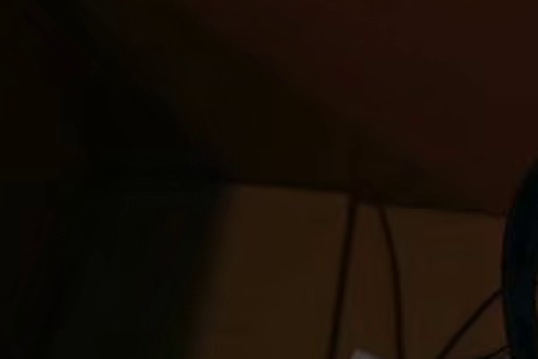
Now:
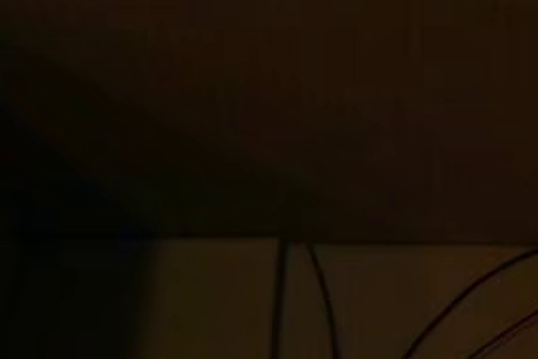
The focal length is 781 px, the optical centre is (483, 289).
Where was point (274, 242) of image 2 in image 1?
[345, 197]
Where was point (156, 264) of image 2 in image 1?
[228, 208]
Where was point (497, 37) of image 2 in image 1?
out of view
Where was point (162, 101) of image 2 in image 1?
[261, 42]
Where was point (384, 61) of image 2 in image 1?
[488, 23]
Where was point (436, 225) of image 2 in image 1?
[508, 196]
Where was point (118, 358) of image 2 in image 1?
[185, 295]
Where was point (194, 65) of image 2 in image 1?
[299, 8]
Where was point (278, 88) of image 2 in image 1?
[378, 39]
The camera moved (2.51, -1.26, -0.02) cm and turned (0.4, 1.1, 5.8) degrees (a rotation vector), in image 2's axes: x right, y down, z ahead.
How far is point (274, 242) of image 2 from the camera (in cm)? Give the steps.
Match in image 1: (345, 197)
Lens distortion: small
With the camera's turn undone = (345, 197) rotated by (-0.4, -1.1, -5.8) degrees = (321, 217)
Disparity in x = 321 - 274 = 47 px
Pixels from centre = 321 - 483 = -162 px
Depth = (focal length * move right - pixels from centre * move ahead) / disparity = (781 * 2.51 - (-162) * (-0.02)) / 47 = (1960.31 - 3.24) / 47 = 1957.07 / 47 = 41.6 cm
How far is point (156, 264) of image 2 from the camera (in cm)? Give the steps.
Match in image 1: (228, 208)
Lens distortion: small
With the camera's turn undone = (228, 208) rotated by (-0.4, -1.1, -5.8) degrees = (205, 240)
Disparity in x = 205 - 156 = 49 px
Pixels from centre = 205 - 483 = -278 px
Depth = (focal length * move right - pixels from centre * move ahead) / disparity = (781 * 2.51 - (-278) * (-0.02)) / 49 = (1960.31 - 5.56) / 49 = 1954.75 / 49 = 39.9 cm
